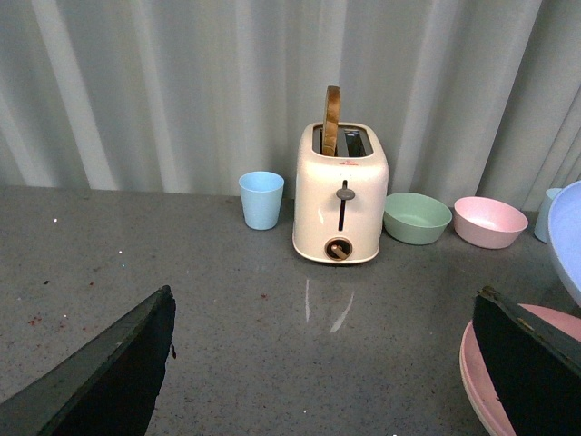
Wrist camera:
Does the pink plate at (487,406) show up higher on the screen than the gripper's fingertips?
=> no
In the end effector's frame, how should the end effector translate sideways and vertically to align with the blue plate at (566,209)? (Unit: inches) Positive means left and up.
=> -11, -4
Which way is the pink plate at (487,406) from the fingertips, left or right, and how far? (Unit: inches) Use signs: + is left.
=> -7
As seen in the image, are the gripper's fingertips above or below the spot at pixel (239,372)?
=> above
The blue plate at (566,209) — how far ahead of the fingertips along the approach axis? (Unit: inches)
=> 10
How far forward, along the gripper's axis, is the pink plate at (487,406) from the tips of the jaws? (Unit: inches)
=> 6
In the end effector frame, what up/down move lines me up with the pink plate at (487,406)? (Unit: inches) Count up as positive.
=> -11
